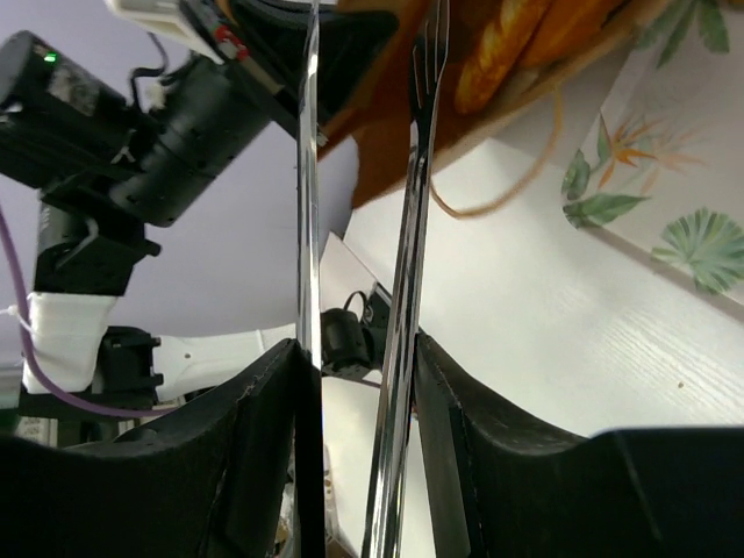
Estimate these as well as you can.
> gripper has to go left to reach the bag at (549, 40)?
no
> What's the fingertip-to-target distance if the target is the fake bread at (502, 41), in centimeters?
The gap is 31.8 cm.
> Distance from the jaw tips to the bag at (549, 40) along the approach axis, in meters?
Something like 0.304 m.
